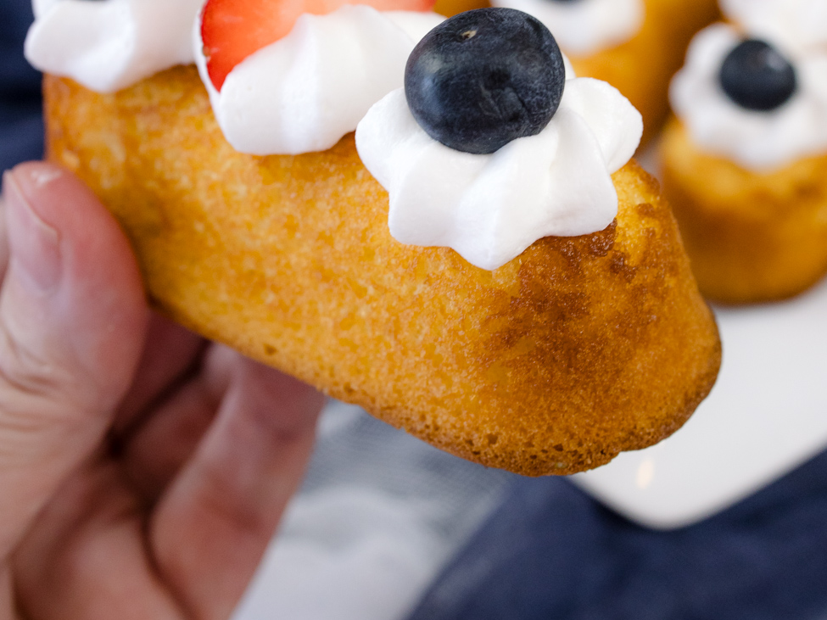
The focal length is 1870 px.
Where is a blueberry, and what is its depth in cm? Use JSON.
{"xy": [484, 80], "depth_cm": 18.5}
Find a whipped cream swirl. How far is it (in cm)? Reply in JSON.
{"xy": [502, 176], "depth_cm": 18.9}
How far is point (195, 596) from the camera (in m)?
0.272
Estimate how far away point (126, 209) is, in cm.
22.4
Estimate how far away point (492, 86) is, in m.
0.185
